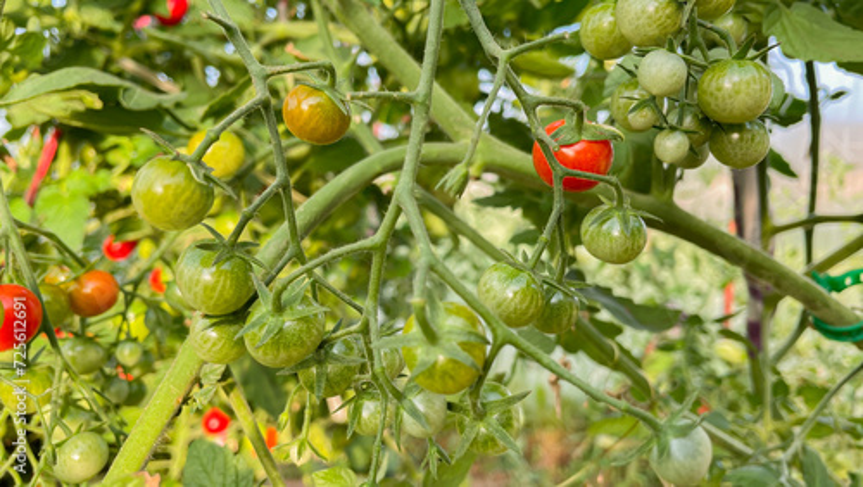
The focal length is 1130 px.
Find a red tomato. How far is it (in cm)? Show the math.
Position in the image: (575, 161)
Endpoints: (534, 161), (613, 159)
Size in pixels = sqrt((613 - 534)^2 + (161 - 159)^2) = 79 px
Physical size: about 2.7 cm
Depth = focal length * physical size / size in pixels = 1130 * 2.7 / 79 = 38.6 cm
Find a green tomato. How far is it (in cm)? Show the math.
Position in the image: (444, 365)
Endpoints: (437, 392), (463, 306)
Size in pixels = sqrt((463 - 437)^2 + (392 - 306)^2) = 90 px
Physical size: about 2.4 cm
Depth = focal length * physical size / size in pixels = 1130 * 2.4 / 90 = 30.1 cm
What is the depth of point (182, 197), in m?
0.34
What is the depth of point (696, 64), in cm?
38.9
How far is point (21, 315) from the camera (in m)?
0.41
